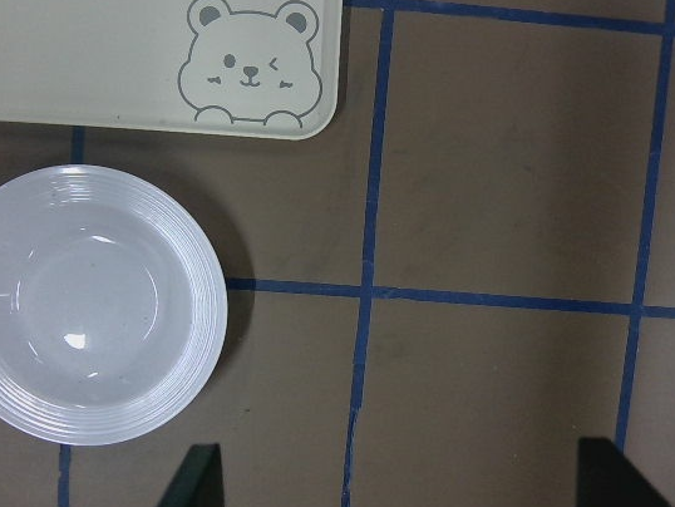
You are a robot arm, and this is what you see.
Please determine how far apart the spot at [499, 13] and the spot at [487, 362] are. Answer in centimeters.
29.3 cm.
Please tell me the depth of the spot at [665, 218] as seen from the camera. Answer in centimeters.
49.3 cm.
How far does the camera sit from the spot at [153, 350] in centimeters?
48.8 cm.
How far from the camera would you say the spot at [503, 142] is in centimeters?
48.3 cm.
